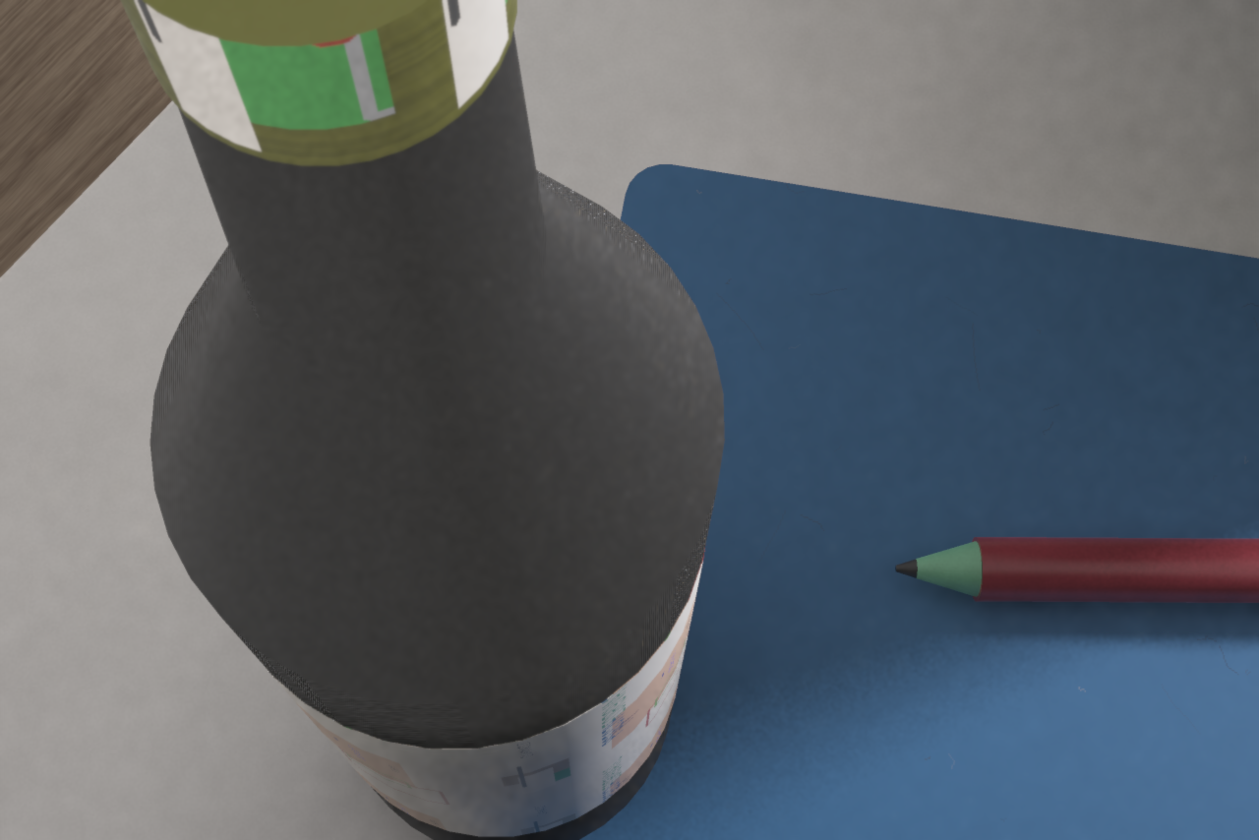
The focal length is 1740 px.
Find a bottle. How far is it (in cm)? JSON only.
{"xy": [430, 413], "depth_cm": 18.0}
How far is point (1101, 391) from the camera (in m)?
0.43
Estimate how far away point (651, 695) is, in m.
0.29
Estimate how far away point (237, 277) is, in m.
0.18
